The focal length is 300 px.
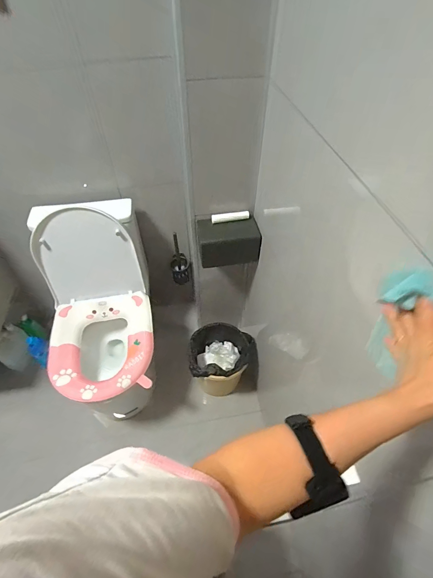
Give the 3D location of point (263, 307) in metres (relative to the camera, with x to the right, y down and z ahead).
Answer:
(0.208, 0.081, 1.334)

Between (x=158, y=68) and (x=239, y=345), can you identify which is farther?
(x=239, y=345)

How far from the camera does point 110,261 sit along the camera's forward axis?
1.231 m

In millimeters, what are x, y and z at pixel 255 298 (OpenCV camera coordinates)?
(171, 43, 1324)

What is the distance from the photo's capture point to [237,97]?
2.645 feet

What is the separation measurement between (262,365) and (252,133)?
962mm

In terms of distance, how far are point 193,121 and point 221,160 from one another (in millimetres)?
145

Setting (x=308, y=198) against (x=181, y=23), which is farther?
(x=308, y=198)

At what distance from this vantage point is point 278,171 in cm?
99.0

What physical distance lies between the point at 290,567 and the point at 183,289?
1.252m

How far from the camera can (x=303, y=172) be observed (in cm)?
99.7

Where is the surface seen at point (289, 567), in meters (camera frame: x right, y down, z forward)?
(0.251, 0.956, 1.037)

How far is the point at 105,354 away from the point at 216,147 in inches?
38.58

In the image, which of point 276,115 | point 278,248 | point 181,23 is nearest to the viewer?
point 181,23

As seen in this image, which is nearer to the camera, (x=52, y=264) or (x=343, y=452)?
(x=343, y=452)

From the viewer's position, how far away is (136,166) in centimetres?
127.7

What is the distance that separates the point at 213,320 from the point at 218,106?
90.1 centimetres

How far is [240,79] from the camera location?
771 mm

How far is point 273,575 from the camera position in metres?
1.032

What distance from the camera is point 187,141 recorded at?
2.806ft

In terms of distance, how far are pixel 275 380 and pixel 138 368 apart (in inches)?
24.36

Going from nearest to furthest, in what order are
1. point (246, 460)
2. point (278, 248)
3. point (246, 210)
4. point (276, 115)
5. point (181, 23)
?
point (246, 460), point (181, 23), point (276, 115), point (246, 210), point (278, 248)

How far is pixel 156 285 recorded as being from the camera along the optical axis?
1.630 m
